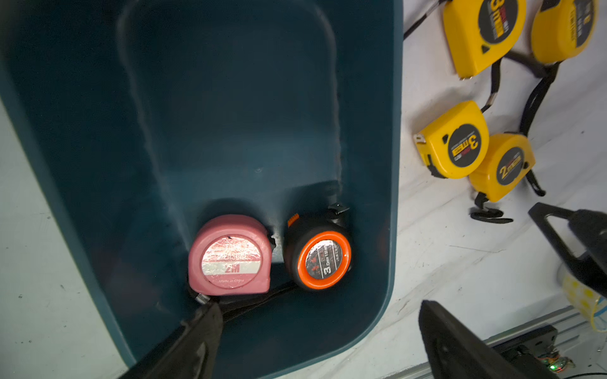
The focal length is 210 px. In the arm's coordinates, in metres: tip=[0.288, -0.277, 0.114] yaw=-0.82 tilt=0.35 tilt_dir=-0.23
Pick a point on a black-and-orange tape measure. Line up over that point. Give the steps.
Black-and-orange tape measure: pixel (318, 256)
Going straight down, the gripper lands at: (282, 231)
Gap right in the picture ~ 0.021 m
Gap up in the picture ~ -0.010 m
Picture right, in the arm's axes = (cos(yaw), sin(yaw)) = (cos(-0.82), sin(-0.82)) = (0.682, -0.731)
Picture up, in the arm's axes = (-sin(yaw), cos(yaw)) = (0.731, 0.682)
Move = gap right * picture right + gap up * picture up = 0.021 * (0.682, -0.731) + (-0.010) * (0.731, 0.682) = (0.007, -0.022) m
Goal = tip + move = (0.288, -0.277) + (0.007, -0.022) = (0.295, -0.299) m
Distance to move = sqrt(0.007**2 + (-0.022)**2) = 0.023 m
Lined up before moving (within 0.02 m)? 0.023 >= 0.02, so no
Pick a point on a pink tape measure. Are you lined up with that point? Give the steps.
Pink tape measure: pixel (229, 256)
Going straight down, the gripper lands at: (282, 231)
Gap right in the picture ~ -0.041 m
Gap up in the picture ~ -0.010 m
Picture right, in the arm's axes = (cos(yaw), sin(yaw)) = (cos(-0.82), sin(-0.82)) = (0.682, -0.731)
Picture up, in the arm's axes = (-sin(yaw), cos(yaw)) = (0.731, 0.682)
Move = gap right * picture right + gap up * picture up = -0.041 * (0.682, -0.731) + (-0.010) * (0.731, 0.682) = (-0.035, 0.023) m
Goal = tip + move = (0.288, -0.277) + (-0.035, 0.023) = (0.253, -0.254) m
Distance to move = sqrt((-0.035)**2 + 0.023**2) = 0.042 m
Lined up (within 0.02 m)? 0.042 >= 0.02, so no
